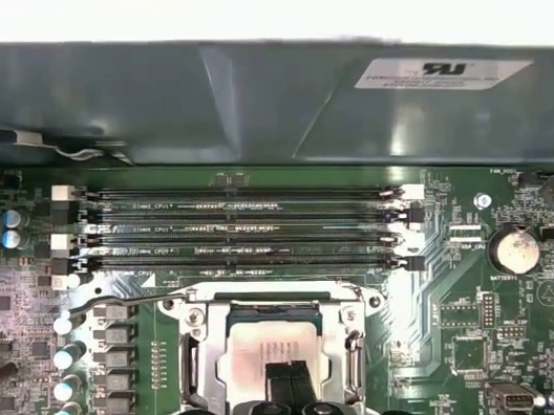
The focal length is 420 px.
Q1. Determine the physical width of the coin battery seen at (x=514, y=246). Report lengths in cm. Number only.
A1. 2

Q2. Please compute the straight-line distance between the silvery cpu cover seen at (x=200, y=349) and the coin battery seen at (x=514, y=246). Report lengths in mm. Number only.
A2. 150

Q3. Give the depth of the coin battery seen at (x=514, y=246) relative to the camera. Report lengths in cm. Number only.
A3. 19

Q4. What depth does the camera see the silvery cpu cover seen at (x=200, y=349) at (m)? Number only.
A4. 0.18

